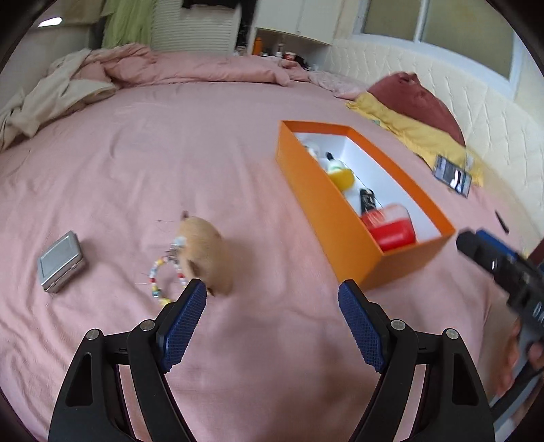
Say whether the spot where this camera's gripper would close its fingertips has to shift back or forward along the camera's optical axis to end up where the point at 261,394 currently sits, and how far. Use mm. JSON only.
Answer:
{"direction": "back", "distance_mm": 25}

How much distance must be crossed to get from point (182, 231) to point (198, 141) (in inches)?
9.89

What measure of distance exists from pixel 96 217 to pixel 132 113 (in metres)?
0.411

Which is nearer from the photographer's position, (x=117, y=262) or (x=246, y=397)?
(x=246, y=397)

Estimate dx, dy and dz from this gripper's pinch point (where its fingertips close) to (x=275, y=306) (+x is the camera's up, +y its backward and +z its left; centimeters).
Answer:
(-2.6, -2.4, -0.4)

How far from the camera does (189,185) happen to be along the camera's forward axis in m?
0.235

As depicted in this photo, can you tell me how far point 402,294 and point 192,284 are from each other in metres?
0.196

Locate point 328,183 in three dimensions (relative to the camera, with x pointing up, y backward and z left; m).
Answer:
(0.040, -0.183, -0.053)

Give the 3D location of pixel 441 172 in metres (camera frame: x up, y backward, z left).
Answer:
(0.156, -0.428, -0.484)

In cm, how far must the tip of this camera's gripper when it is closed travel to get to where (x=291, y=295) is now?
4.2

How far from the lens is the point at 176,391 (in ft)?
0.312

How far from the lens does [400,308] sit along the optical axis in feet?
0.540

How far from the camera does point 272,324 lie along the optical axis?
0.143 meters

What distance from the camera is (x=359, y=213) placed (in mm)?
251

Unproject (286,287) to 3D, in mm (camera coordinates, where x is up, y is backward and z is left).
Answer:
(-49, -167, -13)

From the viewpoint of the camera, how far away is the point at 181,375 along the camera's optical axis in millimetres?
104

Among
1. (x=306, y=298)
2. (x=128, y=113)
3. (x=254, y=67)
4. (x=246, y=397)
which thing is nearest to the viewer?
(x=246, y=397)

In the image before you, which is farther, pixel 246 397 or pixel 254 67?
pixel 254 67

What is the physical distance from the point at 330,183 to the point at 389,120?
70.3 cm

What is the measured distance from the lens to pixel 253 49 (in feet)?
3.781

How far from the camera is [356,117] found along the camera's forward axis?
658 millimetres

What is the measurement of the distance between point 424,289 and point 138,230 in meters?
0.313

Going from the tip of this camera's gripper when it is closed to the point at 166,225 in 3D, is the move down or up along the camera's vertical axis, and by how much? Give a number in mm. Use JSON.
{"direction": "up", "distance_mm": 37}

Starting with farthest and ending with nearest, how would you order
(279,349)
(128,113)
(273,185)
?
(128,113), (273,185), (279,349)

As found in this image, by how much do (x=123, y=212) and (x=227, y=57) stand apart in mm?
1133

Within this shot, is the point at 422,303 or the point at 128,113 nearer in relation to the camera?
the point at 422,303

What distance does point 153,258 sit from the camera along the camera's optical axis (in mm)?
161
